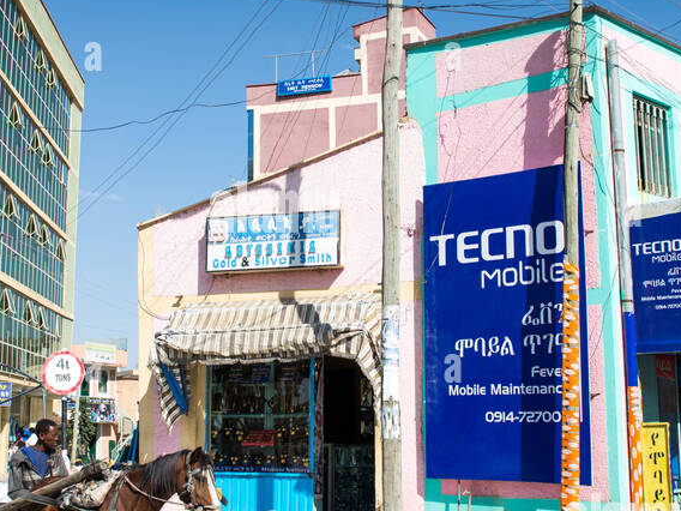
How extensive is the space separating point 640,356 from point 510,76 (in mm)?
4475

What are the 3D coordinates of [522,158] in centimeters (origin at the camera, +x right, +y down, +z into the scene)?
(261, -140, 1384)

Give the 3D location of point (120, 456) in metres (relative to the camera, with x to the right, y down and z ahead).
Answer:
(-4.57, 4.17, 19.15)

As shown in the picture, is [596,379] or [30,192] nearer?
[596,379]

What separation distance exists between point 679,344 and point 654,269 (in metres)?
1.08

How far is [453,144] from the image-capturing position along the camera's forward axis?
572 inches

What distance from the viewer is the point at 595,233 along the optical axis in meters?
13.3

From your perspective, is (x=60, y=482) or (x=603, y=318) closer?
(x=60, y=482)

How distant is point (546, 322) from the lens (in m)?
13.2

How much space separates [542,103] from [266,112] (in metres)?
26.7

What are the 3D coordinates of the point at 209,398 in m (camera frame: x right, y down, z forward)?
(-2.16, 2.35, 15.26)

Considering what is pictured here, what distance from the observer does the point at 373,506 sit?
15330mm

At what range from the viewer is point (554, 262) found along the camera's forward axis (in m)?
13.2

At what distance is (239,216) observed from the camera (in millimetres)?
15384

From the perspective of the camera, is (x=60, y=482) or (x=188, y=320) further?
(x=188, y=320)

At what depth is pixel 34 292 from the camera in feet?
150

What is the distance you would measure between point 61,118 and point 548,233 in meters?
44.7

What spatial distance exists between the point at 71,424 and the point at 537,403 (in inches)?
1514

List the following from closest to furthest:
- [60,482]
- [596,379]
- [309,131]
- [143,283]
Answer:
[60,482] < [596,379] < [143,283] < [309,131]

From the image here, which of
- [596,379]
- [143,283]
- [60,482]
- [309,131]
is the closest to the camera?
[60,482]

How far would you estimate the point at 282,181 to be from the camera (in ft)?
50.7

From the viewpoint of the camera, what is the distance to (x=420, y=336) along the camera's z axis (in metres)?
14.2

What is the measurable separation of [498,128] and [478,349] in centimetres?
328
